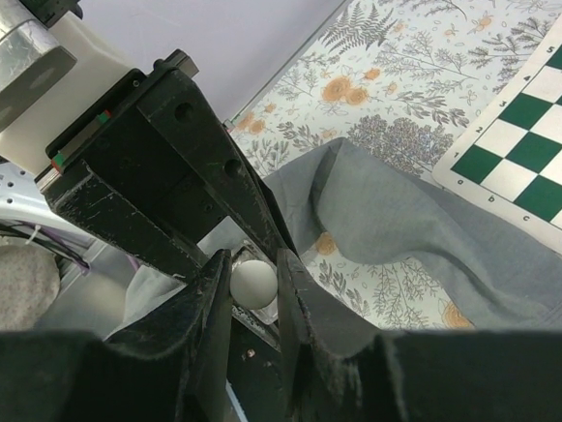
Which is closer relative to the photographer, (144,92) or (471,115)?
(144,92)

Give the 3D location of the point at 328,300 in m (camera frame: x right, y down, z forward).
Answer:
(0.011, 0.020, 0.096)

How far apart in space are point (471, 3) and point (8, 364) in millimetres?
652

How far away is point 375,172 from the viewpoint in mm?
452

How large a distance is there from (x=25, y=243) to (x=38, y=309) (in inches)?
5.13

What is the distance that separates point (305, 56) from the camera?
694 mm

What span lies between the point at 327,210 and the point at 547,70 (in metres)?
0.278

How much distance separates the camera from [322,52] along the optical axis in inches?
26.49

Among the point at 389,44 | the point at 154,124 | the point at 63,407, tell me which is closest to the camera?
the point at 63,407

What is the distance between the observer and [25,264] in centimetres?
76.2

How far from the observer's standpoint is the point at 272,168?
62.6 cm

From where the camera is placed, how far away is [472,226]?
0.401 metres

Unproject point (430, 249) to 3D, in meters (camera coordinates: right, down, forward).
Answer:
(0.137, 0.035, 0.393)

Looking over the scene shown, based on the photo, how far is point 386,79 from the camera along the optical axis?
57.7cm

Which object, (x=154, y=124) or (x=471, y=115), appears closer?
(x=154, y=124)

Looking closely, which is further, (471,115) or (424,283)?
(471,115)

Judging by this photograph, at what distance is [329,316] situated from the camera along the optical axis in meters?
0.086

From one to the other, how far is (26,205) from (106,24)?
1.091 ft

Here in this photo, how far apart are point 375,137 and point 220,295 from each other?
474 millimetres

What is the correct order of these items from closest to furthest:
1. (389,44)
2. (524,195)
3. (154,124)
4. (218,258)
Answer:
(218,258) < (154,124) < (524,195) < (389,44)

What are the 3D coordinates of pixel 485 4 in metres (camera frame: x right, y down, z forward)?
(0.259, -0.263, 0.541)

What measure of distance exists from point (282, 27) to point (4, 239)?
2.180ft

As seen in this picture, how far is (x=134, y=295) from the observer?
46.9 centimetres
